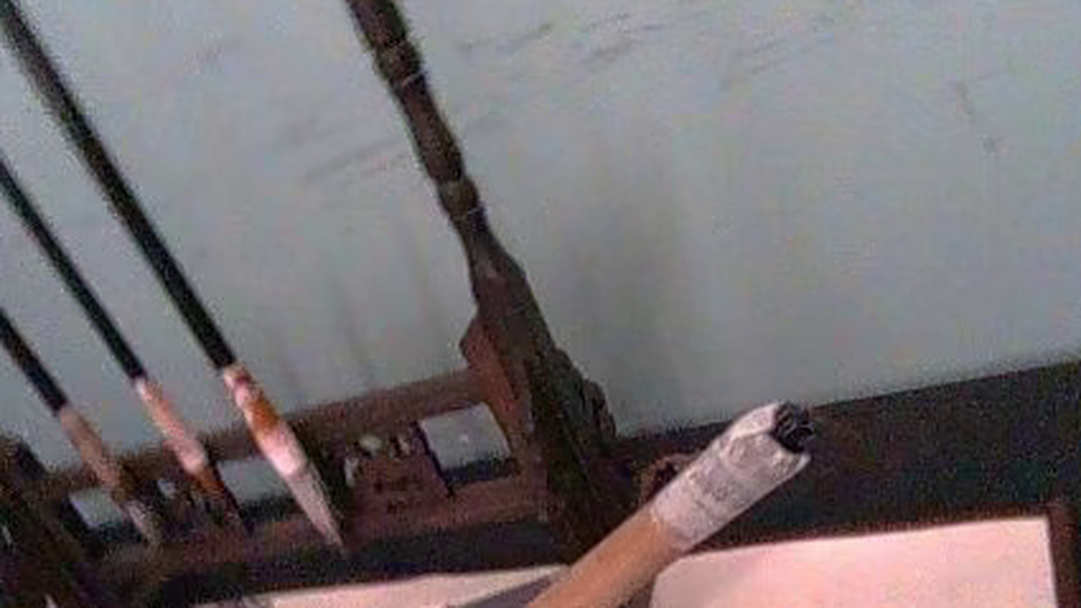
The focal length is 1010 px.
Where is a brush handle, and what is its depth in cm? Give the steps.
Location: (576, 596)
Opposite edges: (601, 540), (642, 592)
Size in pixels = √((642 - 601)² + (592 - 540)²) = 66 px
True size ≈ 1.4 cm
Distance from the camera = focal length · true size / size in pixels = 1010 · 1.4 / 66 = 21.4 cm
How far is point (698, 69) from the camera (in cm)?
36.2
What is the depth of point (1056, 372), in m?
0.38
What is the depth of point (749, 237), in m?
0.40
